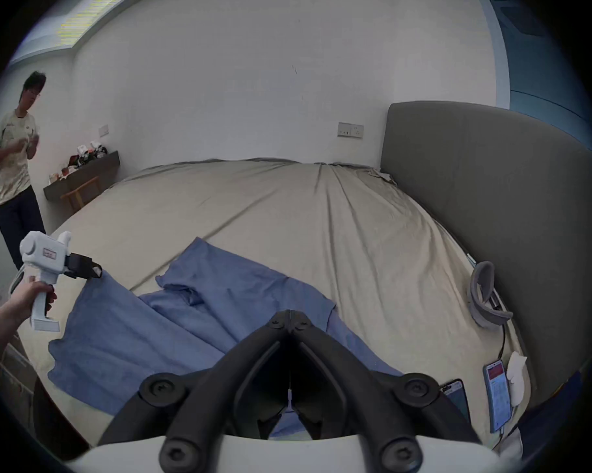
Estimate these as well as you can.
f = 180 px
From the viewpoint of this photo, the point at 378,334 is 26.9cm away.
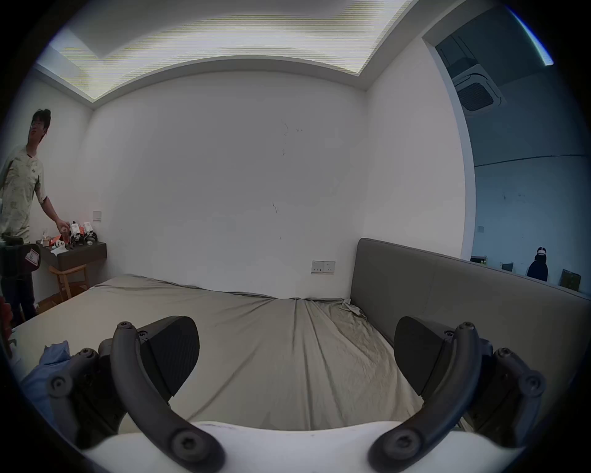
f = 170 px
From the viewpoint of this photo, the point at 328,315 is 104.0cm away.
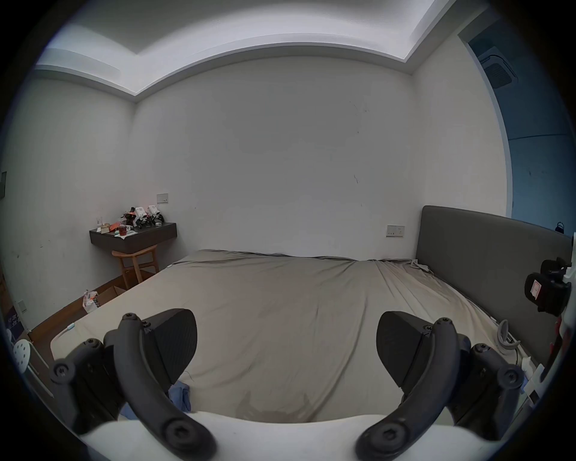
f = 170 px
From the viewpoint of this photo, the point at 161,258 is 156.4cm away.
